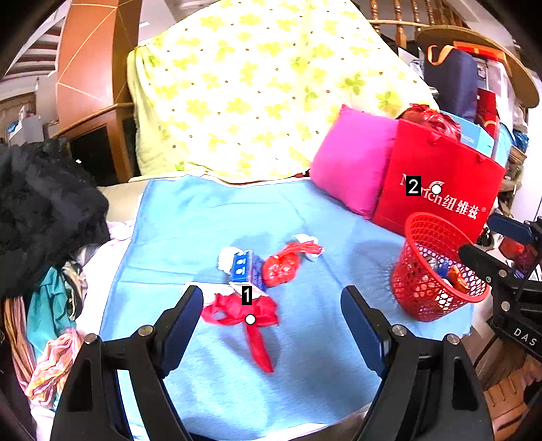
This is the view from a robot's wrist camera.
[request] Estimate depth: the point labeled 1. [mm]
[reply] The camera is separated from the point labeled 1 by 334 mm.
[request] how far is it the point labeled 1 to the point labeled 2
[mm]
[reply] Measured point to point, the point labeled 1 and the point labeled 2 are 518 mm apart.
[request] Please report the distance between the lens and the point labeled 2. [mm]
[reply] The point labeled 2 has a depth from the camera of 388 mm.
